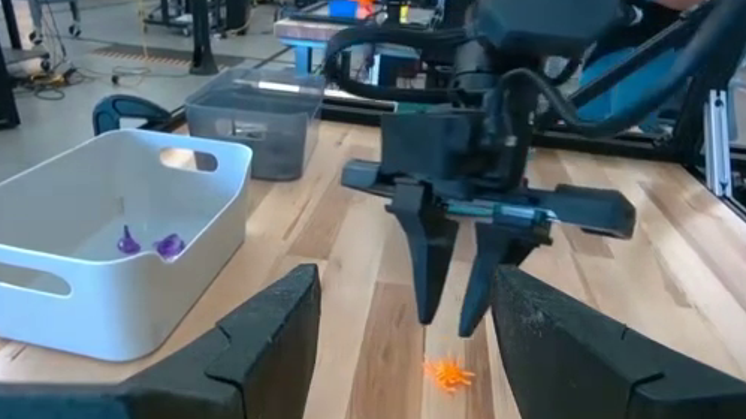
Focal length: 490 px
Taken left-right from the claw, the spider at column 449, row 373 is located 1.7in right.
Along where the gripper points, the separation between its tips and the spider at column 449, row 373 is 6.6in.
In the gripper frame, the vertical correction needed to align with the spider at column 449, row 373 is 6.2in down.
